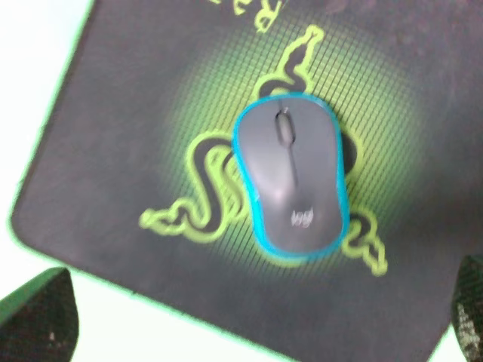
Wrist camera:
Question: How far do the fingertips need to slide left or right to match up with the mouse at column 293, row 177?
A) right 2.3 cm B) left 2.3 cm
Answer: A) right 2.3 cm

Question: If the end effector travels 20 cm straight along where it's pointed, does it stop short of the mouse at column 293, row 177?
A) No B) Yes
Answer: A) No

